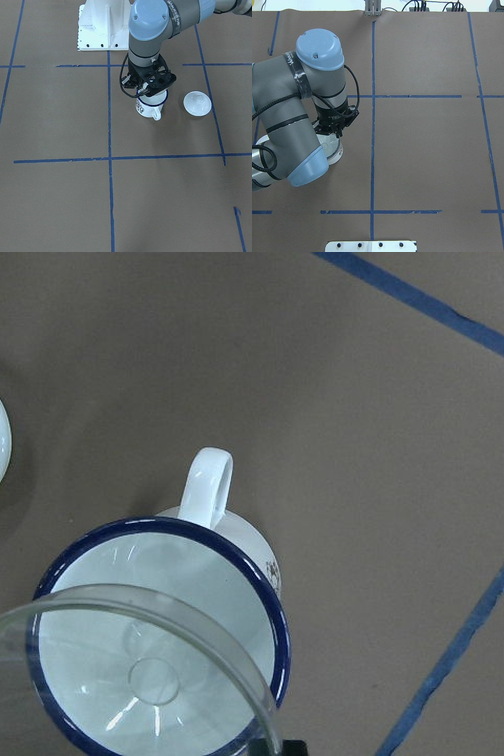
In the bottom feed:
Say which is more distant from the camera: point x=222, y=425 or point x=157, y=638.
point x=222, y=425

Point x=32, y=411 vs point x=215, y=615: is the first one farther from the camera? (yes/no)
Yes

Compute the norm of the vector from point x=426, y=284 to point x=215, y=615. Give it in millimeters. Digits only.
205

